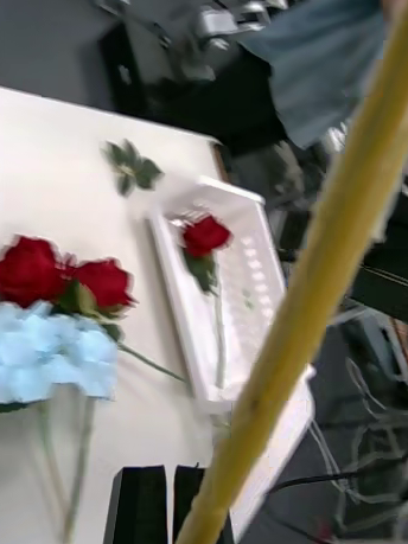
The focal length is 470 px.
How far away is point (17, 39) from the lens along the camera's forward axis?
177.1 cm

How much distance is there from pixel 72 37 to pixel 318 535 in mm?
2915

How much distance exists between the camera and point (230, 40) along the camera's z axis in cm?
206.5

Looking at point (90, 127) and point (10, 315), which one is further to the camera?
point (90, 127)

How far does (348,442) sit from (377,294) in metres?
3.524

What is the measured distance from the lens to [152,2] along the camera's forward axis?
9.844 ft

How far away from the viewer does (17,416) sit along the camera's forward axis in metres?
0.473

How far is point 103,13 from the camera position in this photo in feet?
7.920

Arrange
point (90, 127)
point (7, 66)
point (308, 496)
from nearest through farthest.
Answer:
point (90, 127)
point (7, 66)
point (308, 496)

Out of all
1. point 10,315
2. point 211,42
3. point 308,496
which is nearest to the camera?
point 10,315

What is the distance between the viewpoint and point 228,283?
96.3 centimetres

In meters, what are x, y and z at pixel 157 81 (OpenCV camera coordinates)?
(-0.237, -0.973, 2.308)

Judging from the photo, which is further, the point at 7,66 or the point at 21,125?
the point at 7,66

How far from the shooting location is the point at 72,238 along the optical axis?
622 millimetres

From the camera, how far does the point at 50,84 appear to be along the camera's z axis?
6.158 ft

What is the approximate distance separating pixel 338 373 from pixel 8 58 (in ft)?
10.351

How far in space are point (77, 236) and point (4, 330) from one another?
0.774ft

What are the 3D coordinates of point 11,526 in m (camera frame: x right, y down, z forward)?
(-0.182, 0.241, 0.435)

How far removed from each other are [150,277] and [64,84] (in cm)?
155.3

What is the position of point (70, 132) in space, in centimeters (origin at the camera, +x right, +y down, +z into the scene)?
(-20.2, -21.3, 68.3)

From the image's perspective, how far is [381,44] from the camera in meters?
1.310

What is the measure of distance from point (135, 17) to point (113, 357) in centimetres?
280.8

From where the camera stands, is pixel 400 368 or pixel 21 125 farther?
pixel 400 368
